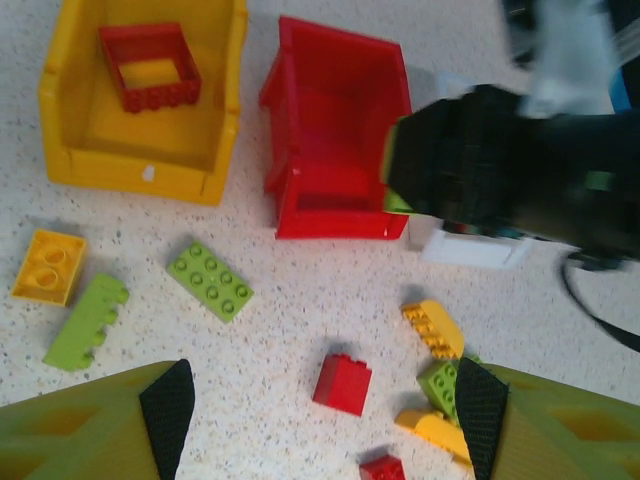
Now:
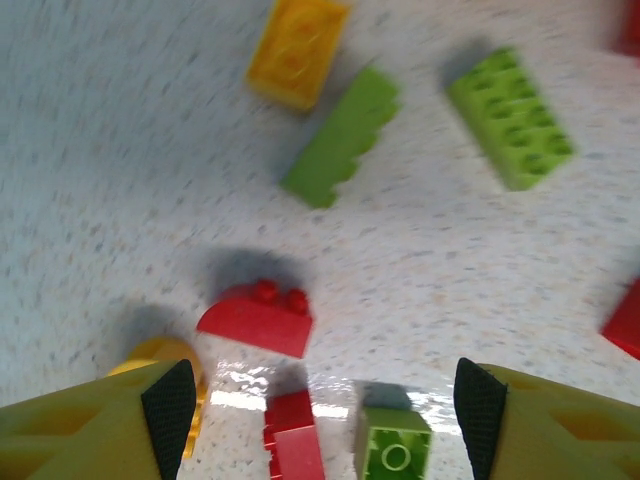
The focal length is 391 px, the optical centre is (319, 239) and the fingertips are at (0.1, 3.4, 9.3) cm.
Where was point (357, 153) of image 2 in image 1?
[103, 325]
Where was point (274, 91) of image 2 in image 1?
[38, 297]
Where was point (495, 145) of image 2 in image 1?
[203, 299]
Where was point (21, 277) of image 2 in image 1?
out of view
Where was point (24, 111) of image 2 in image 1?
out of view
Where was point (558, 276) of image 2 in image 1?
[274, 370]
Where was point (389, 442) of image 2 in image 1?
out of view
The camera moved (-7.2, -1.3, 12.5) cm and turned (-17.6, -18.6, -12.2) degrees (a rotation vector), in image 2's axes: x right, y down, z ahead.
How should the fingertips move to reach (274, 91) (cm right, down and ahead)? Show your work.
Same point in image 1: (38, 297)
Lens distortion: too large to triangulate
Depth by eye: about 17.0 cm
Right of the camera = (x - centre x) * depth / focal length = (274 - 319) * 17.0 / 391 = -2.0 cm
Down from the camera = (y - centre y) * depth / focal length = (91 - 239) * 17.0 / 391 = -6.4 cm
From the fingertips = (right, down, depth) - fingertips = (-2.0, -6.4, 17.0) - (0.1, 3.4, 9.3) = (-2.1, -9.8, 7.7) cm
Between the fingers? no
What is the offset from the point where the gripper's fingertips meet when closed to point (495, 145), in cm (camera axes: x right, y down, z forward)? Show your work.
Same point in image 1: (203, 299)
Lens distortion: small
With the camera's turn undone = (203, 299) rotated by (17.6, 18.6, 12.2) degrees = (336, 166)
Parallax in x = 336 - 495 = -159 px
Pixels from centre = 336 - 319 = 17 px
Depth = (focal length * move right - pixels from centre * move ahead) / parallax = (391 * (-7.2) - 17 * 12.5) / (-159) = (-2815.2 - 212.5) / (-159) = -3027.7 / (-159) = 19.0 cm
Right of the camera = (x - centre x) * depth / focal length = (495 - 319) * 19.0 / 391 = 8.6 cm
Down from the camera = (y - centre y) * depth / focal length = (145 - 239) * 19.0 / 391 = -4.6 cm
From the fingertips = (right, down, depth) - fingertips = (8.6, -4.6, 19.0) - (0.1, 3.4, 9.3) = (8.5, -8.0, 9.7) cm
Between the fingers? no
